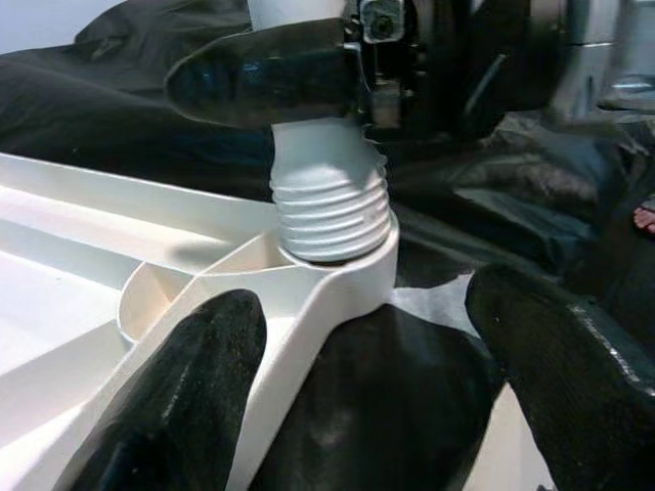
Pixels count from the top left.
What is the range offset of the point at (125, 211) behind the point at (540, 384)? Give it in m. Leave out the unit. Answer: 0.195
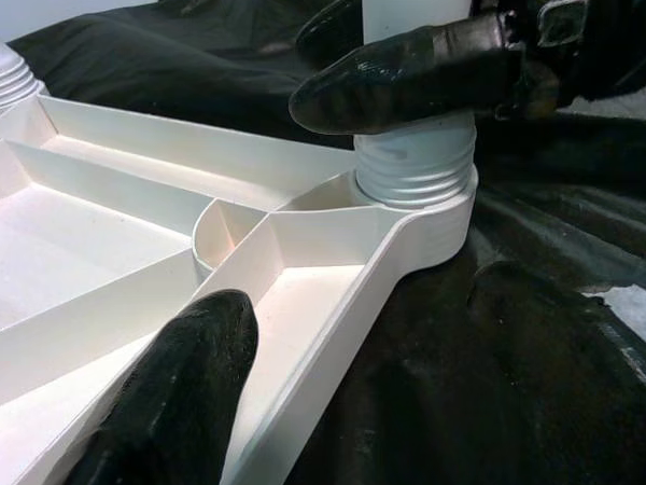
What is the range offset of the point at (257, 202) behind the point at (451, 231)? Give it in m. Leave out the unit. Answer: 0.063
